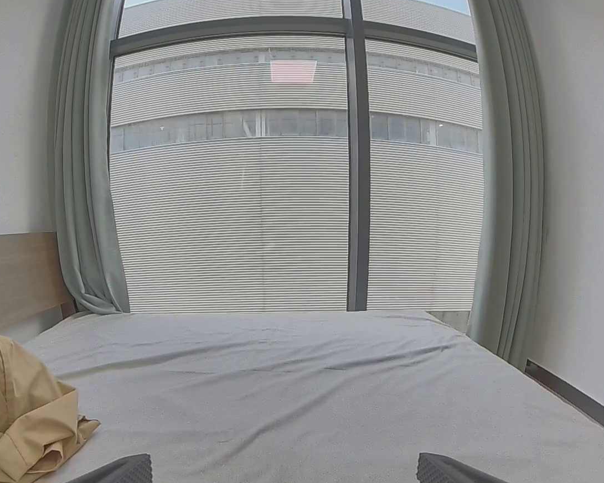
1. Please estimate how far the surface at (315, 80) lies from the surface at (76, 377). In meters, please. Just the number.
1.79
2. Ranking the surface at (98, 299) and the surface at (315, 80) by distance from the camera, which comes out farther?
surface at (315, 80)
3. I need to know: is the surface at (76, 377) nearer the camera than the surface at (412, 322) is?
yes
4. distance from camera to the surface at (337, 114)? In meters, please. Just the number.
1.62
